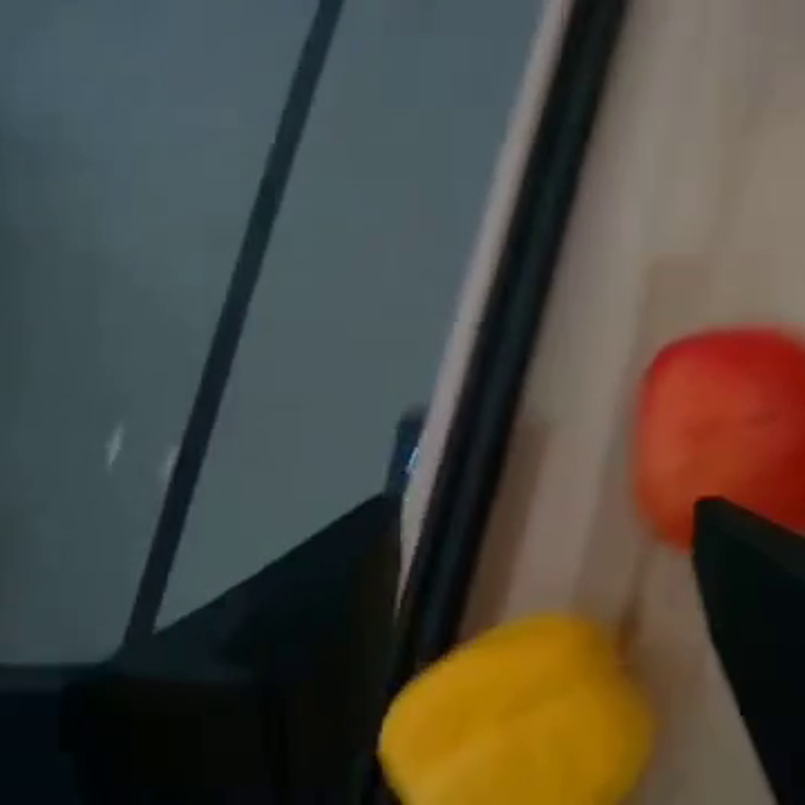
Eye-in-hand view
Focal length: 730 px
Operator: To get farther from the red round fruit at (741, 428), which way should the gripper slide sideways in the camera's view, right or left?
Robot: left
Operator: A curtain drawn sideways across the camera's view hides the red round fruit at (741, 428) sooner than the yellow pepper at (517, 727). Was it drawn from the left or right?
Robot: right
